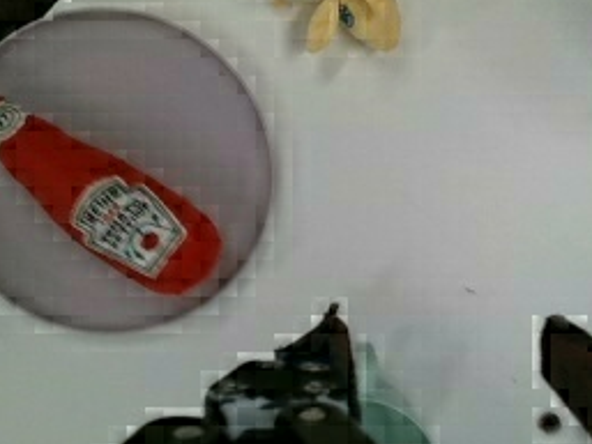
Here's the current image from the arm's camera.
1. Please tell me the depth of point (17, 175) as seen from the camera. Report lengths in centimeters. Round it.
50
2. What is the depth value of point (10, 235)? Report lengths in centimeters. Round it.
53
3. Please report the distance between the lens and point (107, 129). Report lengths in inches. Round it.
21
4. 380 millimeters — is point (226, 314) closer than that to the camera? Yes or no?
No.
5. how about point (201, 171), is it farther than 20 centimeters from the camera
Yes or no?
Yes.
